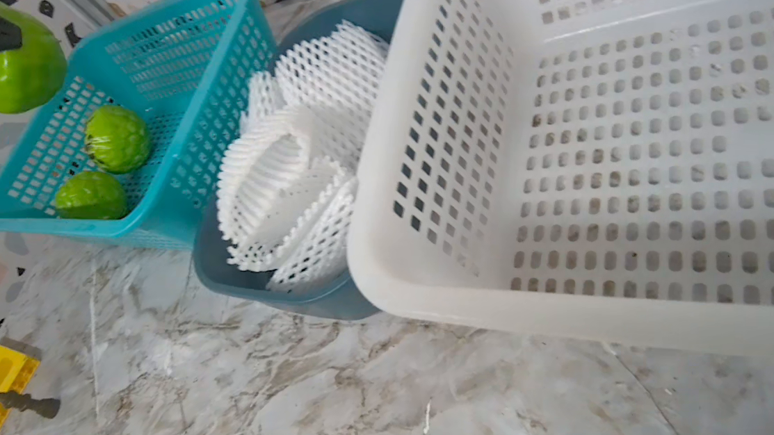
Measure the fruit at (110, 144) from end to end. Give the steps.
True span ~ 6.7 cm
Edge pixels: (95, 160), (138, 117)
Span in the image = sqrt((138 - 95)**2 + (160 - 117)**2) = 61 px
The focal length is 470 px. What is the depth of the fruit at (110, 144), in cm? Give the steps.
Distance from the camera = focal length * true span / span in the image = 470 * 6.7 / 61 = 51.6 cm
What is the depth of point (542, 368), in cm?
24.7
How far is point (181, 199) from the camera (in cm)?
36.4
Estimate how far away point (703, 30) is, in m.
0.274
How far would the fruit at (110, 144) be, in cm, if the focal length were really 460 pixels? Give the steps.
Distance from the camera = focal length * true span / span in the image = 460 * 6.7 / 61 = 50.5 cm
